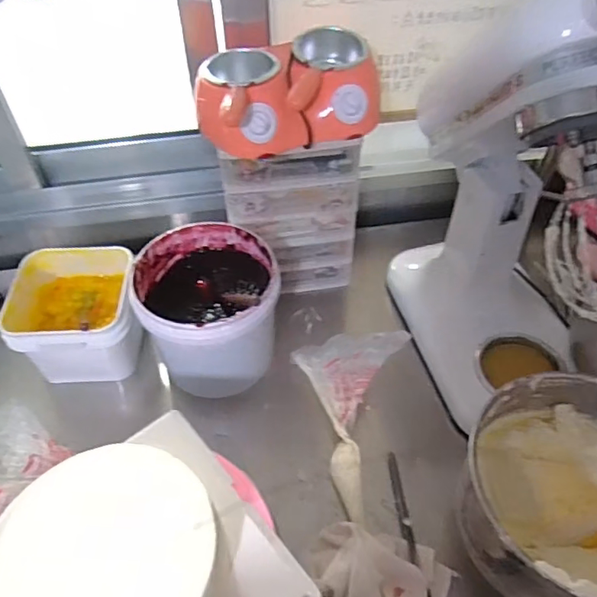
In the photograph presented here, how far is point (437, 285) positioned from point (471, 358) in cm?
12.5

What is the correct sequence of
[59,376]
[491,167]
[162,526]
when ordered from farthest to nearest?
[59,376] → [491,167] → [162,526]

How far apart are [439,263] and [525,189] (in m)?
0.189

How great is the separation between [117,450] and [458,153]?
0.576m

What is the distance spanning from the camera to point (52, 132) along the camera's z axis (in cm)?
85.8

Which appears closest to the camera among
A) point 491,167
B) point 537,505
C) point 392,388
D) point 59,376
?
point 537,505

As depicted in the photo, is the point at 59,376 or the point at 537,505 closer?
the point at 537,505

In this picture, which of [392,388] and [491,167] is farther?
[392,388]

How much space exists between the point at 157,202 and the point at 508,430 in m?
0.722

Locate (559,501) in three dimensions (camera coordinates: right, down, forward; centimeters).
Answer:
(27.9, 21.8, 57.2)

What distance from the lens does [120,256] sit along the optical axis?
2.769ft

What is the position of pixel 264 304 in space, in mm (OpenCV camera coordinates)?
(-45, 9, 704)

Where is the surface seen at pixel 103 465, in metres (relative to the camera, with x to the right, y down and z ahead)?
(-0.185, 0.158, 0.507)

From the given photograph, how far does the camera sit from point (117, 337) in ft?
2.469

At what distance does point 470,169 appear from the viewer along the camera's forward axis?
2.435 feet

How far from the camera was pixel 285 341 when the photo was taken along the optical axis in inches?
33.96

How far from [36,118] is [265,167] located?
386mm

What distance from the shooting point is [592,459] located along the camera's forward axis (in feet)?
1.862

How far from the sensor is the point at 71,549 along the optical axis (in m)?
0.462

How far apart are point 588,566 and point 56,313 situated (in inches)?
30.13

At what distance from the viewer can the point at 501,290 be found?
2.738 feet

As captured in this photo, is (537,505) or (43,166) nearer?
(537,505)

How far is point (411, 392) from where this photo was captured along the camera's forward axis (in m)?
1.013
